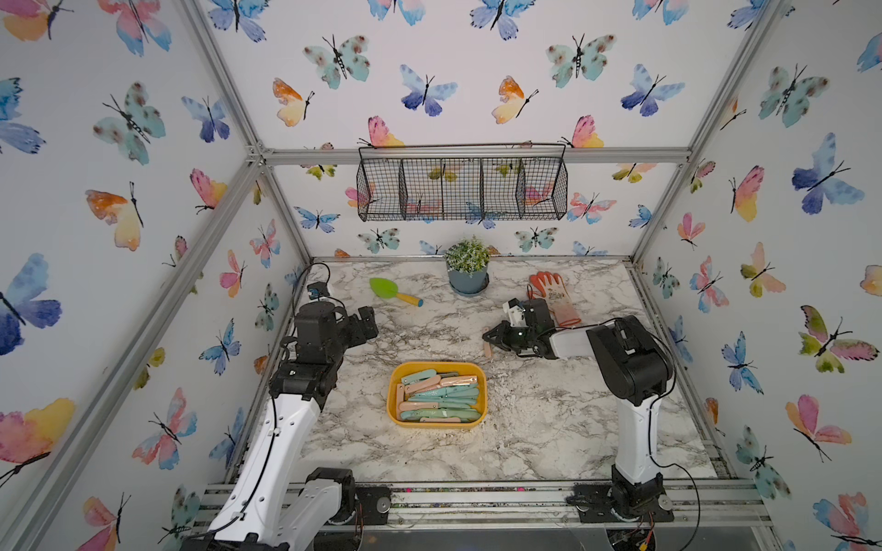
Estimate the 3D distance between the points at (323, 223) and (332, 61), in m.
0.496
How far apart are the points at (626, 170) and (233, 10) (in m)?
1.044
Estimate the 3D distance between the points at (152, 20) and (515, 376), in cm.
108.9
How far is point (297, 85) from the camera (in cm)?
83.8
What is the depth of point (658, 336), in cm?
105.1
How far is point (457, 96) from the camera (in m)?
0.863
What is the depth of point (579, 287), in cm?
115.8
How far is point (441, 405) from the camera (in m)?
0.878
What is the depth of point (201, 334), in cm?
83.7
